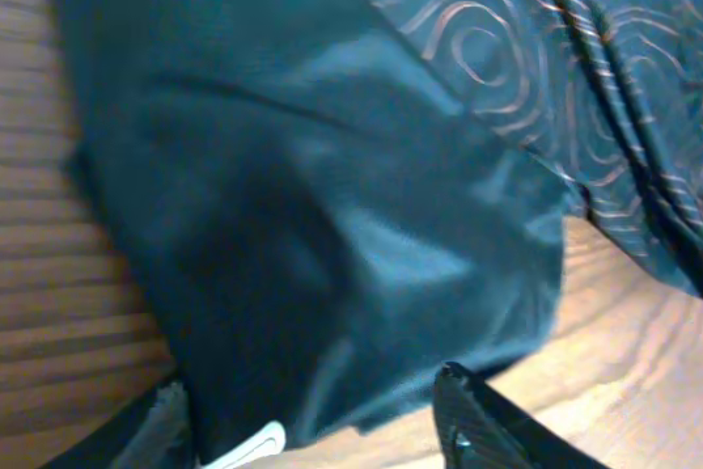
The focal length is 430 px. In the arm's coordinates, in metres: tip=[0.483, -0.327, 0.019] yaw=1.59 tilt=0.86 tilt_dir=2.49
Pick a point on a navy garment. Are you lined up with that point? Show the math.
Navy garment: pixel (347, 148)
Going straight down, the gripper lands at: (286, 378)
Error right in the picture: about 0.021 m
Error up in the picture: about 0.066 m
Picture right, in the arm's axes = (cos(yaw), sin(yaw)) = (cos(1.59), sin(1.59)) = (-0.019, 1.000)
Picture up, in the arm's axes = (-sin(yaw), cos(yaw)) = (-1.000, -0.019)
Move = error right * picture right + error up * picture up = 0.021 * (-0.019, 1.000) + 0.066 * (-1.000, -0.019) = (-0.066, 0.020) m
Goal = tip + move = (0.483, -0.327) + (-0.066, 0.020) = (0.417, -0.307) m
Length of the move = sqrt((-0.066)^2 + 0.020^2) = 0.069 m
Lined up (within 0.02 m)? 0.069 >= 0.02, so no
